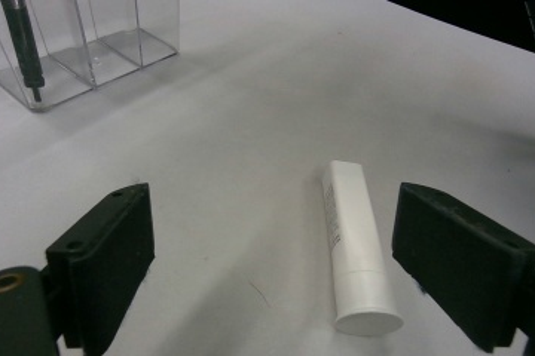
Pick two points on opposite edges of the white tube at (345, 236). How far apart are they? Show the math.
Physical span ≈ 8.8 cm
Endpoints: (327, 167), (372, 336)
Apparent span = √((372 - 327)² + (336 - 167)²) = 175 px
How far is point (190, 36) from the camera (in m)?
0.299
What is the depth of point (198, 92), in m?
0.243
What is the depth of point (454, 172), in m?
0.225
